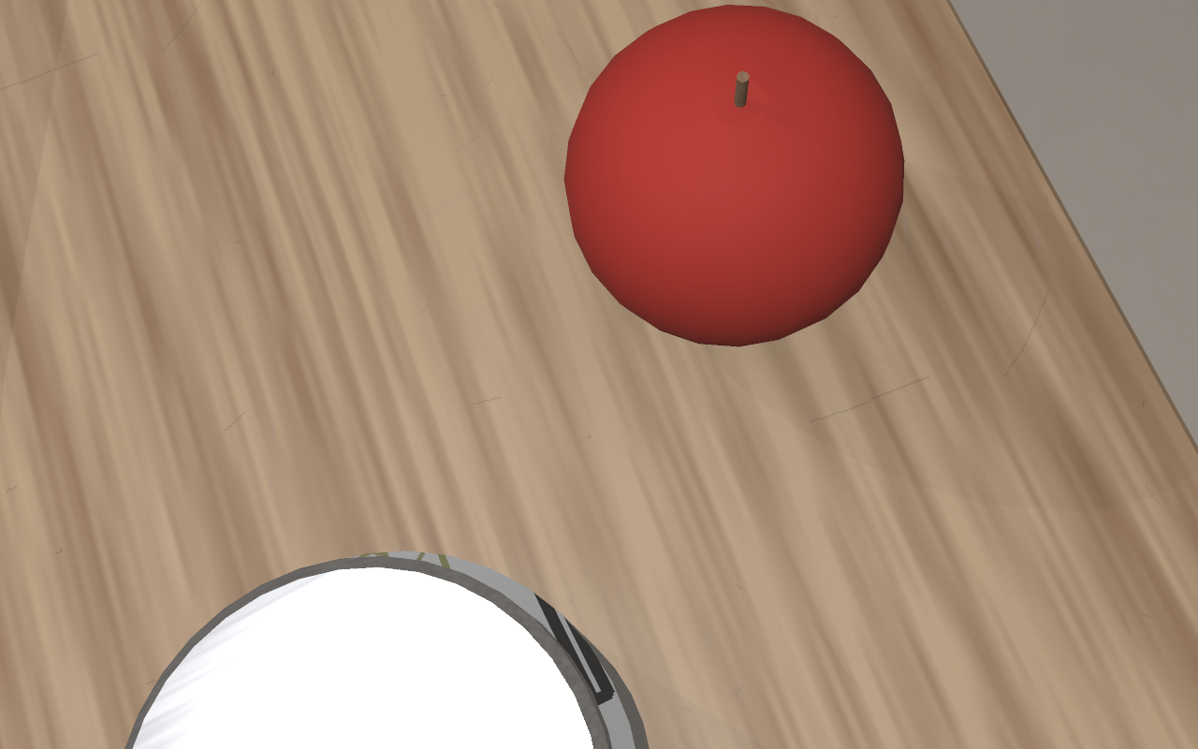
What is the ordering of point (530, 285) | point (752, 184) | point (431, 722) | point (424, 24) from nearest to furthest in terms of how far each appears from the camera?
1. point (431, 722)
2. point (752, 184)
3. point (530, 285)
4. point (424, 24)

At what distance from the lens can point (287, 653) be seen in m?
0.179

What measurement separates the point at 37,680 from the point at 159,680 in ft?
0.462

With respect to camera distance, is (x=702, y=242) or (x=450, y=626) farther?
(x=702, y=242)

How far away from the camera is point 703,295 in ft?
0.846

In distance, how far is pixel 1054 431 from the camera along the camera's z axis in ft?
0.980

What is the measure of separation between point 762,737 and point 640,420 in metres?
0.083

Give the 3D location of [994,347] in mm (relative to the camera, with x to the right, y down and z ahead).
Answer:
(102, -7, 306)

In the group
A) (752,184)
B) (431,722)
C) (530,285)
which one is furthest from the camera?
(530,285)

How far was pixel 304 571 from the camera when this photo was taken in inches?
7.22

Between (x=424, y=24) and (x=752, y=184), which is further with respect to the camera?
(x=424, y=24)

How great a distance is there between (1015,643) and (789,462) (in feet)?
0.225

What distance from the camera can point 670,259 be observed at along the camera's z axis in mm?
254

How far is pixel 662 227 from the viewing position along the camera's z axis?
0.252 meters

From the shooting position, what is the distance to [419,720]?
17.5 centimetres

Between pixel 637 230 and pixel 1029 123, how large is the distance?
106.4 centimetres

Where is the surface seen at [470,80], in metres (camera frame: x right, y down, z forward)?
(-0.037, -0.084, 0.337)

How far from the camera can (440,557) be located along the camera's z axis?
0.660ft

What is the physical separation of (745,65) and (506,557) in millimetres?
133

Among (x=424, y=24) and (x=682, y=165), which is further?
(x=424, y=24)

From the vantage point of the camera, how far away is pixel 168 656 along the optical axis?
296 millimetres

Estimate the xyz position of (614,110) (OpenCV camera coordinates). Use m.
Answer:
(0.003, -0.058, 0.259)

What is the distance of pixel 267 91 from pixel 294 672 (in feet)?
0.693
